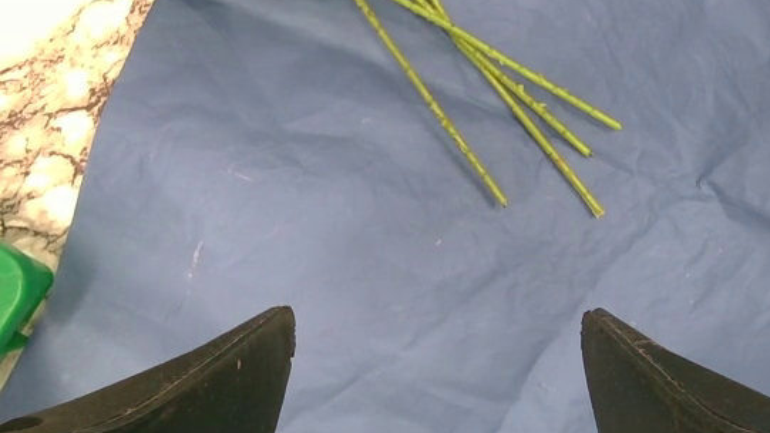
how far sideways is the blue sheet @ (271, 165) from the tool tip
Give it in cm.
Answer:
11 left
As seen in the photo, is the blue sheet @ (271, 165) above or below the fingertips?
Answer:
above
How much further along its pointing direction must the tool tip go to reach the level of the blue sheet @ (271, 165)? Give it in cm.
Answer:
17
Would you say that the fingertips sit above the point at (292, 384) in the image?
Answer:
yes
